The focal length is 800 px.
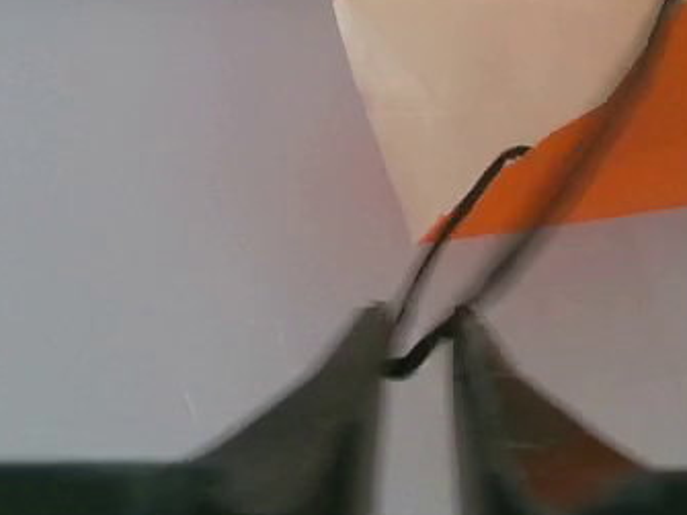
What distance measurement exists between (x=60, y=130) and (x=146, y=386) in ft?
0.36

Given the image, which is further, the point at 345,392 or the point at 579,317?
the point at 579,317

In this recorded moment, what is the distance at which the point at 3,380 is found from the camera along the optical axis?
292 mm

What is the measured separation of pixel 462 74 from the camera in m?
0.31

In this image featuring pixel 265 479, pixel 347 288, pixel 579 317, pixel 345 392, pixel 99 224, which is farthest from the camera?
pixel 579 317

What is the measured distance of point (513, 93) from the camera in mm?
319

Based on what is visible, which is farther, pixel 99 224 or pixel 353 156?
pixel 353 156

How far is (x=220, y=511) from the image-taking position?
0.04 metres

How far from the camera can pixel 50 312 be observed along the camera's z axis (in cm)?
30.5

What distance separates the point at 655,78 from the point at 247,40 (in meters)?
0.23

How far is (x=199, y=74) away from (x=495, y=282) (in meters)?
0.16

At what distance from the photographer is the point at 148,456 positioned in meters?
0.30

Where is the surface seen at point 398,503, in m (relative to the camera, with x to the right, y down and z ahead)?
(0.023, 0.097, 0.321)

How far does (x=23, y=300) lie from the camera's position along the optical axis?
30.4 centimetres

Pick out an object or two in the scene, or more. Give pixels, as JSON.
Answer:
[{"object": "bag handle", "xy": [476, 183]}]

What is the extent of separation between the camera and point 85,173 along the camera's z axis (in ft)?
1.08

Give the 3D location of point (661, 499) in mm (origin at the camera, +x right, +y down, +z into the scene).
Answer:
(13, 10, 32)

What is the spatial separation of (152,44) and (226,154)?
0.198ft
